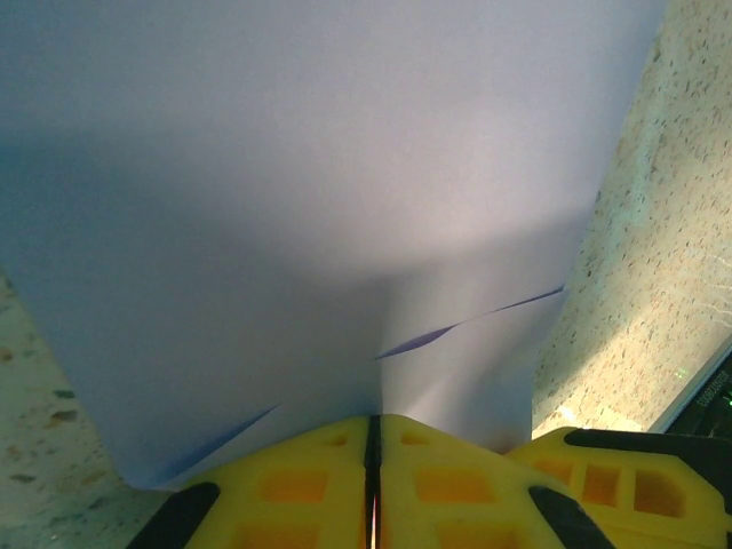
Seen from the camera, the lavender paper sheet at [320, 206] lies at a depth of 7 centimeters.
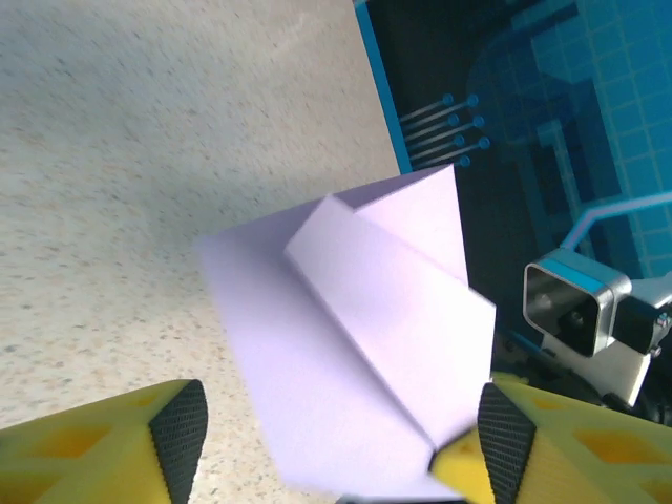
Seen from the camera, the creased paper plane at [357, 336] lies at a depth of 14 centimeters.
